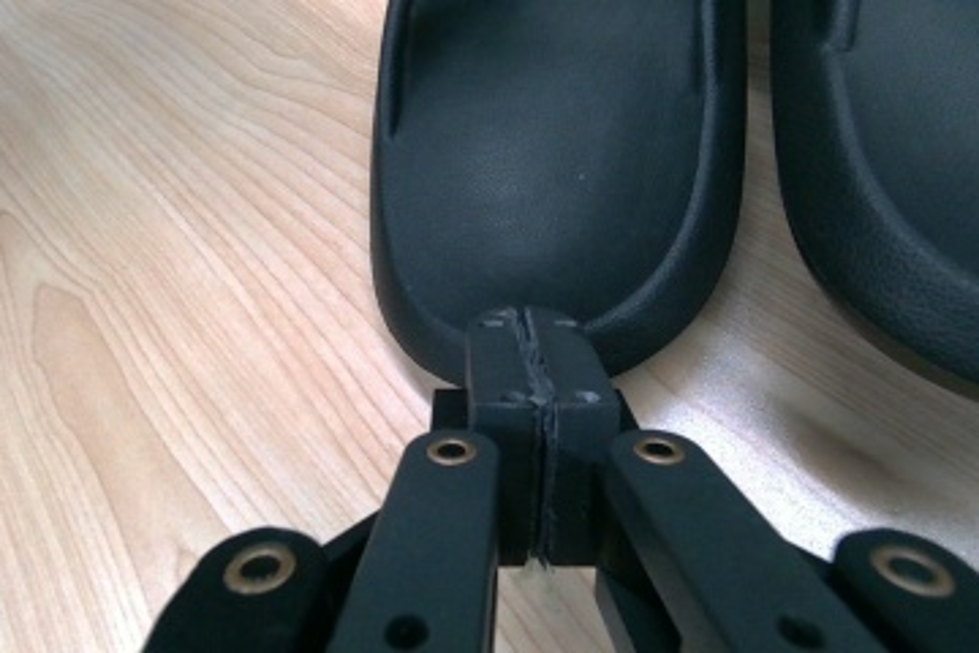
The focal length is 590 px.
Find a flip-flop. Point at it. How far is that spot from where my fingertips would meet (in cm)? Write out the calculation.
Where the fingertips would meet: at (518, 371), depth: about 11.2 cm
Flip-flop: at (558, 126), depth: about 13.9 cm
Forward = object depth - fingertip depth = 13.9 - 11.2 = 2.7 cm
Right of the fingertips: about 1.2 cm
Down from the fingertips: about -5.6 cm
Total distance = sqrt(forward^2 + right^2 + down^2) = sqrt(2.7^2 + 1.2^2 + (-5.6)^2) = 6.3 cm
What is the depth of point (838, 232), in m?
0.096
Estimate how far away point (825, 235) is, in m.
0.099
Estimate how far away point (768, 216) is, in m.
0.146
